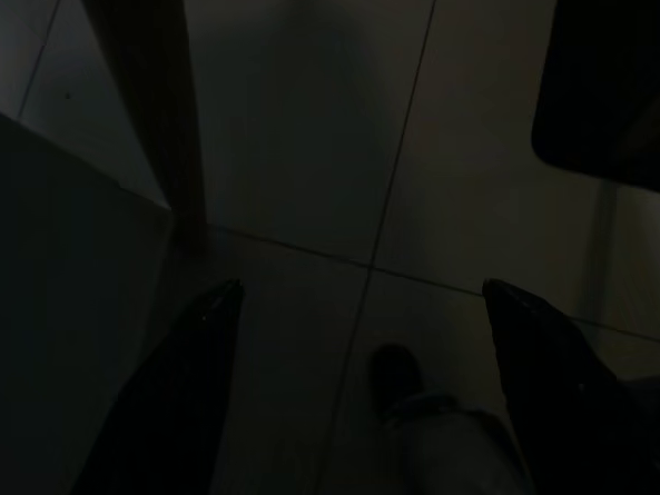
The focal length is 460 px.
What's the length of the vector from point column 267, row 491 to point column 377, row 258?
A) 1078 mm
B) 202 mm
C) 616 mm
D) 353 mm
=> D
What's the length of the vector from point column 99, row 5 to point column 424, row 105?
A) 152 mm
B) 570 mm
C) 1104 mm
D) 294 mm
=> B
What's the length of the vector from point column 62, row 31 to point column 119, row 72?
A) 559 mm
B) 393 mm
=> A
Along the viewing direction, how far away is point column 119, row 72?
A) 95 mm
B) 276 mm
C) 56 mm
D) 162 mm
=> B
